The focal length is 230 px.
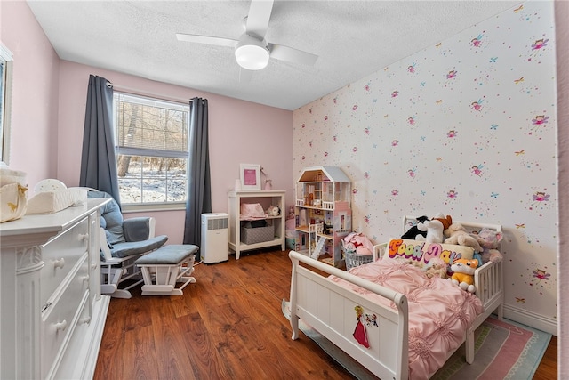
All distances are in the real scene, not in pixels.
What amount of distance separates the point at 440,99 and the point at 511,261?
1.53 m

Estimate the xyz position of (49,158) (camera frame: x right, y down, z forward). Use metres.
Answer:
(-2.38, -0.32, 2.38)

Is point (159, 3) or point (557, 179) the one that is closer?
point (557, 179)

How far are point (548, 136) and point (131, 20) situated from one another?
11.0 feet

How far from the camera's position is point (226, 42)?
185cm

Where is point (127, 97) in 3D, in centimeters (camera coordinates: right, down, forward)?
(-199, -118, 299)

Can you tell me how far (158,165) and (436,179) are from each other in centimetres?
336

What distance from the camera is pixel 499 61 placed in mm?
1921

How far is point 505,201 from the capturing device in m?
1.90

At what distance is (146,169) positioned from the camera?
3145 millimetres

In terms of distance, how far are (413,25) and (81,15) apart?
9.12 feet

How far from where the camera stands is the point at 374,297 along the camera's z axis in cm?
144

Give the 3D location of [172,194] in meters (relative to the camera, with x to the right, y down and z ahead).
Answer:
(-1.58, 0.06, 3.32)

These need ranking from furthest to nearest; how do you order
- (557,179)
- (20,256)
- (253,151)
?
(253,151)
(20,256)
(557,179)

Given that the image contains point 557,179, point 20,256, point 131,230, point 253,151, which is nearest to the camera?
point 557,179

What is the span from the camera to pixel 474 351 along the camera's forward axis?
152cm

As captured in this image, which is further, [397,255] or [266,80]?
[266,80]

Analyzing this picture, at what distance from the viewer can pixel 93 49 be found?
2.37m

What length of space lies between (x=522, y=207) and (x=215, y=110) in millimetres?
3607

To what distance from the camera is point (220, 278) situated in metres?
2.67

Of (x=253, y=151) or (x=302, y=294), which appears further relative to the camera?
(x=253, y=151)

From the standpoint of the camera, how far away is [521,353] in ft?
4.97

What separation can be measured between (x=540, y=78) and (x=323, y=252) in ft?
8.95
